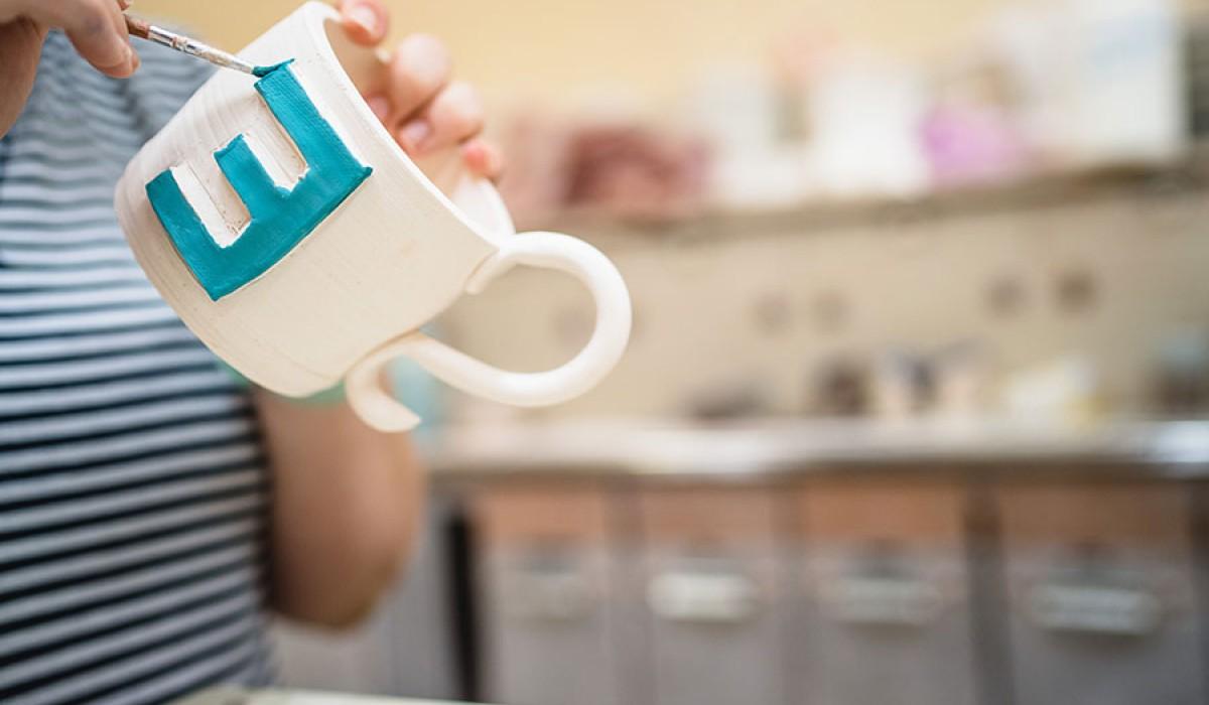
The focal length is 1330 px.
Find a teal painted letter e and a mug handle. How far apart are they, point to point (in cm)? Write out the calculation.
Teal painted letter e: pixel (262, 192), depth ≈ 40.0 cm
Mug handle: pixel (497, 378), depth ≈ 43.9 cm
Difference across the image ≈ 8.8 cm
Depth difference = 43.9 - 40.0 = 3.9 cm
Straight-line distance = sqrt(difference across the image^2 + depth difference^2) = sqrt(8.8^2 + 3.9^2) = 9.6 cm
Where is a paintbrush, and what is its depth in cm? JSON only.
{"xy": [187, 45], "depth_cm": 40.4}
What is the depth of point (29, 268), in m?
0.549
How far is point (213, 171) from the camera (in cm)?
41.0
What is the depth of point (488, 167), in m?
0.490
